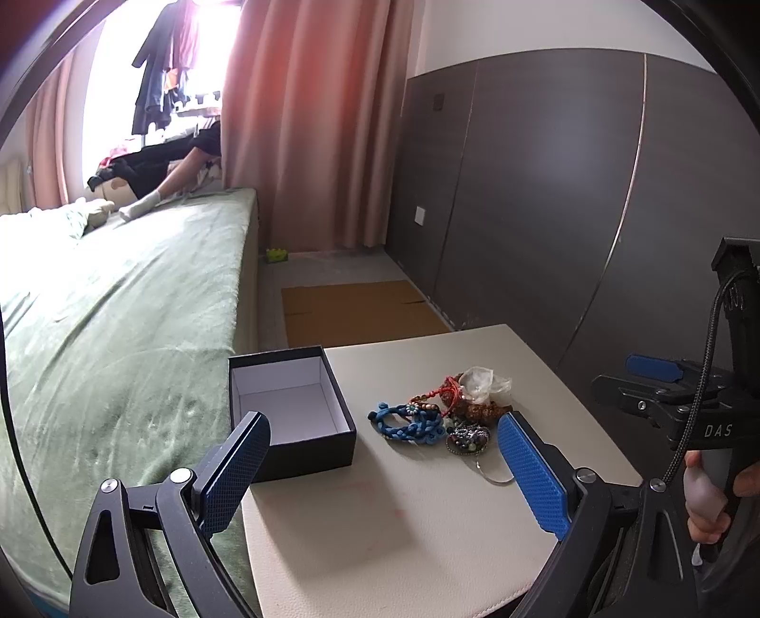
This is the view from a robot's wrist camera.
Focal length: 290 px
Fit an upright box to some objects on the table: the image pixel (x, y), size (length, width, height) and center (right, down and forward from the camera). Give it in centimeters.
blue braided bracelet: [426, 426], [8.1, 3.9, 2.3], [2.9, 11.7, 28.6] cm

